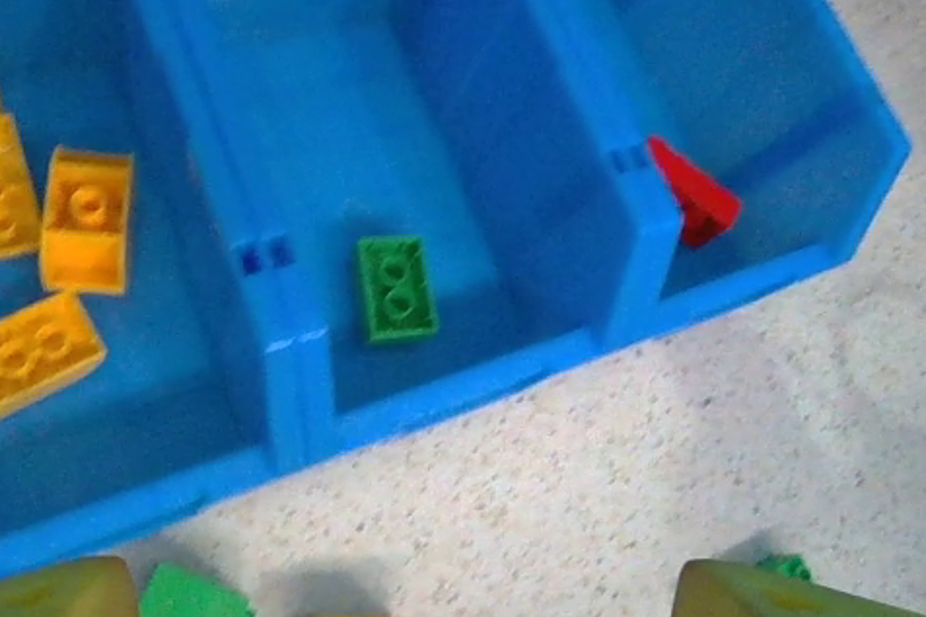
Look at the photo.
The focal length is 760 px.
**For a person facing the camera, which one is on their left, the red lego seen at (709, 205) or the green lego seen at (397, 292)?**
the red lego

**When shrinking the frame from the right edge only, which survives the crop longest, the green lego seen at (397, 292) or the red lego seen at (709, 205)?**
the green lego

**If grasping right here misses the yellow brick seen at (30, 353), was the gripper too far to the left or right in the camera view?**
right

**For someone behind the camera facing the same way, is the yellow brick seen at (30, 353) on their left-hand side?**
yes

